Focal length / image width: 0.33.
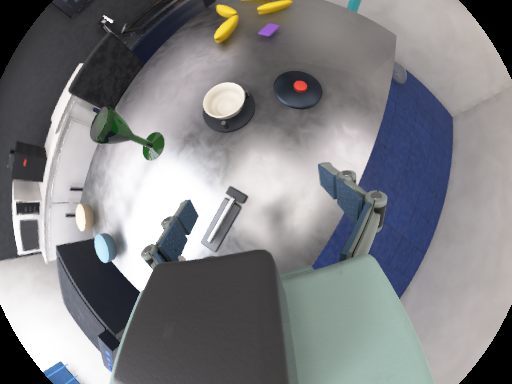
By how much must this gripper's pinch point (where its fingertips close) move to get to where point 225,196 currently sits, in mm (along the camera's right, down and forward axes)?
(-75, 12, 245)

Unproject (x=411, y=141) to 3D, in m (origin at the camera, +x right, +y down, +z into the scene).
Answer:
(1.547, -0.502, 1.113)

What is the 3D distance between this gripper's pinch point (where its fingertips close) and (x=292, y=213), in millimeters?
248

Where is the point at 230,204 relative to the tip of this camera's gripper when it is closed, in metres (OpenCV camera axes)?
(-0.056, 0.029, 0.207)

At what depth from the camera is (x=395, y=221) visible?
1118mm

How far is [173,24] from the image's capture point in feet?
3.164

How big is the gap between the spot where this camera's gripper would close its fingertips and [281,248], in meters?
0.272

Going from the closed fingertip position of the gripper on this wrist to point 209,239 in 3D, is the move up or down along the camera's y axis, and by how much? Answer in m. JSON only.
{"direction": "down", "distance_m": 0.114}

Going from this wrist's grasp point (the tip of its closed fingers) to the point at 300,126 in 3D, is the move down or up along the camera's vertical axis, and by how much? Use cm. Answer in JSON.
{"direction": "up", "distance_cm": 16.9}

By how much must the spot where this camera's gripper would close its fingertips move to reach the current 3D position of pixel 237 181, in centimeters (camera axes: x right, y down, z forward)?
(-4.4, -2.6, 24.3)

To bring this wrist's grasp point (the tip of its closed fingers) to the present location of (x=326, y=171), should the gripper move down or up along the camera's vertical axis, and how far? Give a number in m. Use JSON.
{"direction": "up", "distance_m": 0.018}

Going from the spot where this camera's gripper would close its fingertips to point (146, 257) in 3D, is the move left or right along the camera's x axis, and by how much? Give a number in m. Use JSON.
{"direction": "left", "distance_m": 0.079}

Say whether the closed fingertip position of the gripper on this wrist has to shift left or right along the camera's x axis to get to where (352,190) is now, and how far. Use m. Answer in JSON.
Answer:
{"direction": "right", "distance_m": 0.069}

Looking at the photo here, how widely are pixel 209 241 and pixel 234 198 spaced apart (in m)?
0.121

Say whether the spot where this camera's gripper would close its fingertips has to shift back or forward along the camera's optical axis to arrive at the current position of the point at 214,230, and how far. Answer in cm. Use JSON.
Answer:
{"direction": "forward", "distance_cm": 20.9}

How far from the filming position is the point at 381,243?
112.8cm

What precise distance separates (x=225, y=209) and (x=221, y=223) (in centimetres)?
3.5

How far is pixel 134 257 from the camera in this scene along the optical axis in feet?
1.467

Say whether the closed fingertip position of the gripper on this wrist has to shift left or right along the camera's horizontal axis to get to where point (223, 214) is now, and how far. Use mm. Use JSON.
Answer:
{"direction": "left", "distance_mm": 73}
